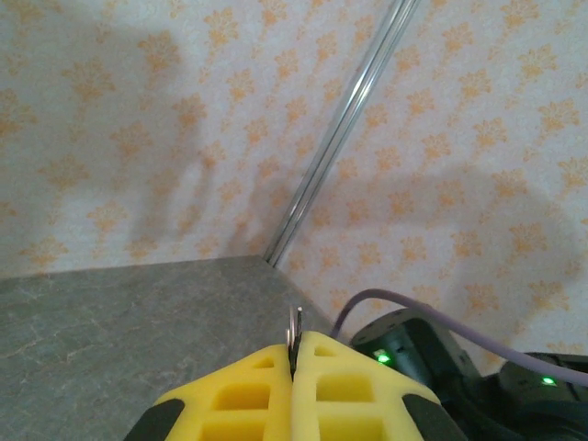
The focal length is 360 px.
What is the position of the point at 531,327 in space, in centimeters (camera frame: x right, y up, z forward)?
(38.8, -17.0, 57.3)

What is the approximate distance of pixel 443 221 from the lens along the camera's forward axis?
66.1cm

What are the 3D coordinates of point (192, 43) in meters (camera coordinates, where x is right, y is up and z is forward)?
(-0.131, 0.239, 0.483)

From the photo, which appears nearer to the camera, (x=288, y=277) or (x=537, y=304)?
(x=537, y=304)

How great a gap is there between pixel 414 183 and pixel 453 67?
0.219 m

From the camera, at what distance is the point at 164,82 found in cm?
48.7

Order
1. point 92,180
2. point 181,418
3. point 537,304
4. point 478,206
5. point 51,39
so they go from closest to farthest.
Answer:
point 181,418 → point 51,39 → point 92,180 → point 537,304 → point 478,206

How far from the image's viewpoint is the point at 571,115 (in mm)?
547

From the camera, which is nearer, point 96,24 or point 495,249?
point 96,24

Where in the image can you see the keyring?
(294, 323)

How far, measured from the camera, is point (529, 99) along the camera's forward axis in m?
0.580

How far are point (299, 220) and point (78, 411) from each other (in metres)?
0.568

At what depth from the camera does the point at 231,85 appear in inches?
22.06

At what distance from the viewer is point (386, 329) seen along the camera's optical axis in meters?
0.271

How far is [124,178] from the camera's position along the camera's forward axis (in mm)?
526

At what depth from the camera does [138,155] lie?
1.709ft

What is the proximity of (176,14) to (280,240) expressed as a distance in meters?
0.533

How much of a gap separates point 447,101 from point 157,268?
0.608 metres
